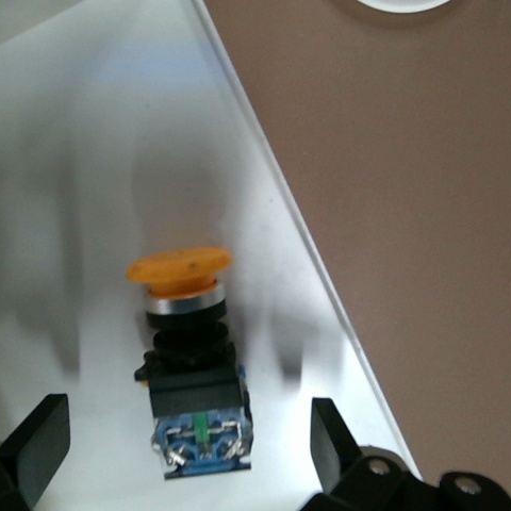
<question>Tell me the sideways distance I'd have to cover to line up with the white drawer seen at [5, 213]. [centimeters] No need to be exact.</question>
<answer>left 8</answer>
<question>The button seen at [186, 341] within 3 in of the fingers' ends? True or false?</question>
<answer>true</answer>
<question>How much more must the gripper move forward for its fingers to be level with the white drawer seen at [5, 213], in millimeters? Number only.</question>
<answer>21</answer>
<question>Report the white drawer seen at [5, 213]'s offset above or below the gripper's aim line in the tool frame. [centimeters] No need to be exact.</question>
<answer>up 8</answer>
